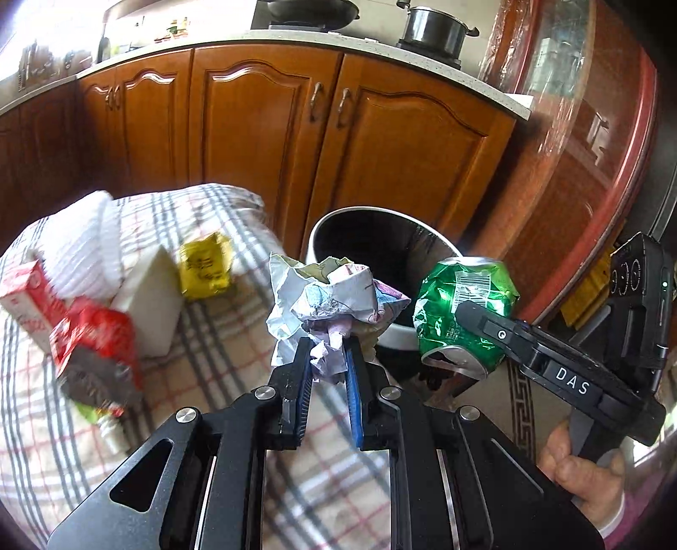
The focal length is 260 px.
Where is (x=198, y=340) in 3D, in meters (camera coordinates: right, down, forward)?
(-0.102, 0.050, 0.187)

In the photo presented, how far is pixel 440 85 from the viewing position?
43.8 centimetres

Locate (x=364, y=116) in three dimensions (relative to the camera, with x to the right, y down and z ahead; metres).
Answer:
(0.094, -0.396, 0.547)

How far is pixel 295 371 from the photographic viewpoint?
0.090m

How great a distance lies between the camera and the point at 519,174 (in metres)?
0.512

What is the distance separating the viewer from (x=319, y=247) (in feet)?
0.931

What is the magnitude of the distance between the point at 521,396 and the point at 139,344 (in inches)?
45.67

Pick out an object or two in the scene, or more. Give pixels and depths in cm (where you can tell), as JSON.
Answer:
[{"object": "white carton", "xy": [148, 300], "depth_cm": 14.9}, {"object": "red box", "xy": [27, 298]}, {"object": "crumpled yellow wrapper", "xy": [205, 266], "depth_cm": 19.1}, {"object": "dark lidded pot", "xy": [433, 30]}]

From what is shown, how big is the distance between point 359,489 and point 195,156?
0.928 m

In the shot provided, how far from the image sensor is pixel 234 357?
0.618 ft

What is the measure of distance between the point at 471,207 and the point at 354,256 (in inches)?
18.05

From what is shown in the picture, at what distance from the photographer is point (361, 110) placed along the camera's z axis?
0.540 meters

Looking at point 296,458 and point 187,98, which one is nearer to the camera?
point 296,458

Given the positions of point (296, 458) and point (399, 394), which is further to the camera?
point (296, 458)

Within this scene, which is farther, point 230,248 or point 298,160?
point 298,160

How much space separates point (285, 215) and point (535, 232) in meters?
0.706

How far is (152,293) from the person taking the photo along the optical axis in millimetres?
155

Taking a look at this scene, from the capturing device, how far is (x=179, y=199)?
299mm
